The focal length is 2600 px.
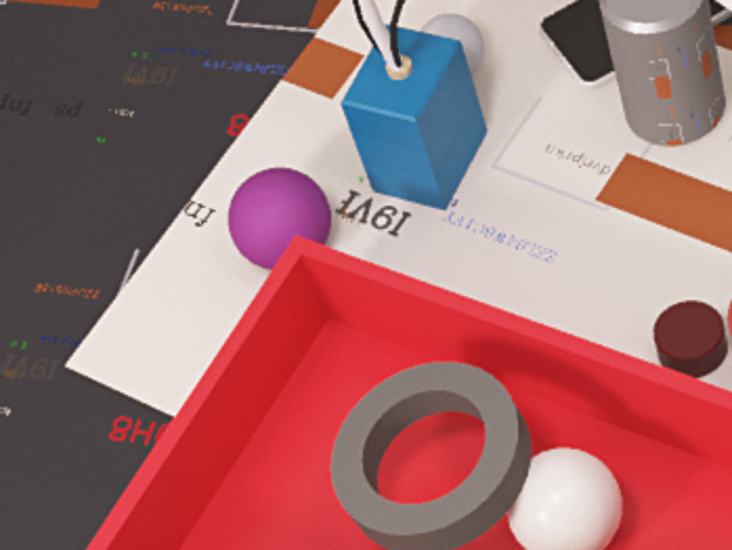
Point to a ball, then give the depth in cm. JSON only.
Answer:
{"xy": [277, 215], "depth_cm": 163.5}

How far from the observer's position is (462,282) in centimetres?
164.9

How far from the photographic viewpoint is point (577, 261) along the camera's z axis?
1.64 meters

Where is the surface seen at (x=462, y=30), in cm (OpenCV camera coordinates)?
(6.4, -16.1, 171.3)

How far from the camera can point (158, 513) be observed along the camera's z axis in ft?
5.06

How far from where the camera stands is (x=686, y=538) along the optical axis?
1504 millimetres

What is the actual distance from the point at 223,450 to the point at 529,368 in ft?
0.64

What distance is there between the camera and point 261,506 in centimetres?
158.3

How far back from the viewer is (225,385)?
5.133ft

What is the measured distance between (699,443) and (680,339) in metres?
0.07

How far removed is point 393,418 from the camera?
1522 mm

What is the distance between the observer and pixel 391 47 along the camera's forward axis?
1594 millimetres

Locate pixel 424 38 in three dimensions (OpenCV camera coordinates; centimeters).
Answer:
(3.7, -14.9, 164.2)
